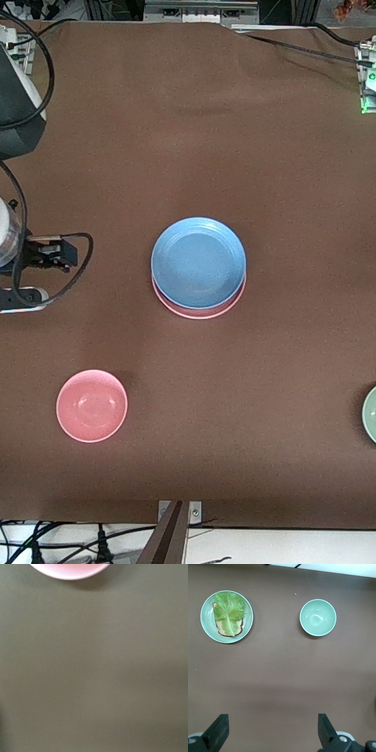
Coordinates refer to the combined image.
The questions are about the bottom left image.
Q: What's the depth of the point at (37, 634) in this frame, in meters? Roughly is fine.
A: About 0.42 m.
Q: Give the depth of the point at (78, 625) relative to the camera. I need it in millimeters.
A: Roughly 418 mm.
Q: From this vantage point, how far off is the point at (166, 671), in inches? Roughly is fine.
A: Around 16 in.
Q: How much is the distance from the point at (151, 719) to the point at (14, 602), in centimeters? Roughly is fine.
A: Estimated: 24 cm.
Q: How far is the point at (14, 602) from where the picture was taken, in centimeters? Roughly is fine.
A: It's about 42 cm away.
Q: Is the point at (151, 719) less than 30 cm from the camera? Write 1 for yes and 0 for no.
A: 0
